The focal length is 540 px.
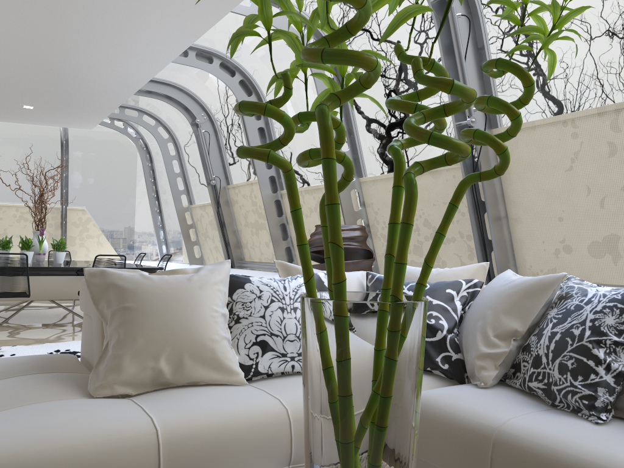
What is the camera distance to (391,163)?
4.94 meters

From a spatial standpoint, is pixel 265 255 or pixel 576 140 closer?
pixel 576 140

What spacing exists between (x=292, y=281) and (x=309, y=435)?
1.66 m

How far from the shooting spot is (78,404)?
178 centimetres

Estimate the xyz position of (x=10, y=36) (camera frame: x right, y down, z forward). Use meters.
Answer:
(-2.76, -1.80, 4.93)

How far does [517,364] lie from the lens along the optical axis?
2.14 m

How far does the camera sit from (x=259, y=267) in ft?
24.2

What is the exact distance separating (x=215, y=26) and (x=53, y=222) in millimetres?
6294

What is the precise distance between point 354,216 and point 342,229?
1102 mm

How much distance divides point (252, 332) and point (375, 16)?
3.27 metres

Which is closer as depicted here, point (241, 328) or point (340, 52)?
point (340, 52)

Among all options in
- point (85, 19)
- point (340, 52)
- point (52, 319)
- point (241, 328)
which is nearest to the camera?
point (340, 52)

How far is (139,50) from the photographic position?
5.20 metres

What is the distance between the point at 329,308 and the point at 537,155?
3300 mm

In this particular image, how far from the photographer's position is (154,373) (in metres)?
2.00

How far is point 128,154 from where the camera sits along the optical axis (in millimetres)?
10223

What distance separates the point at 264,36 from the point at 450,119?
2301 millimetres

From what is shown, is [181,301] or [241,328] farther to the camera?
[241,328]

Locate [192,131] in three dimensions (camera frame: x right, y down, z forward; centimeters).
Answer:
(-185, -158, 839)

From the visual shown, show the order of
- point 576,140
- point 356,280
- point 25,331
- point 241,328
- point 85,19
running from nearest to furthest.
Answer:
point 241,328
point 356,280
point 576,140
point 85,19
point 25,331

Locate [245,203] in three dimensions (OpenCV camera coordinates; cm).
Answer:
(-91, -41, 741)

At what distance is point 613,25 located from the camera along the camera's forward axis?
10.3ft

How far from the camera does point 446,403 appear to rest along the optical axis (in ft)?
6.48
